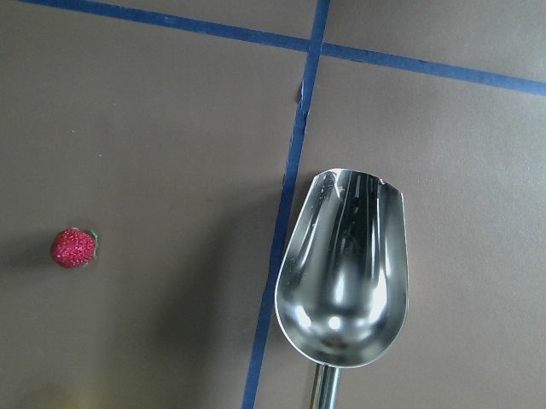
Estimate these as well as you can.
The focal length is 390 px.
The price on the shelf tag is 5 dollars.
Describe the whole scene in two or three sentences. A shiny metal scoop lies on a grey-brown surface crossed by blue lines. To its left is a small, bumpy, pinkish-red item with a bit of green on it, resembling a berry. A blurry yellowish shape shows at the bottom left edge.
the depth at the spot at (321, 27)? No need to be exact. Measured from the camera, the spot at (321, 27) is 32 cm away.
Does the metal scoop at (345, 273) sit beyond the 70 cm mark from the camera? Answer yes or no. No
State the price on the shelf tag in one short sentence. The price is 5 dollars.
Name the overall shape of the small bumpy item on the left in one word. Round
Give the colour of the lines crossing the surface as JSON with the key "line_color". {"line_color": "blue"}
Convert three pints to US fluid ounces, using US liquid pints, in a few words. 48 US fluid ounces
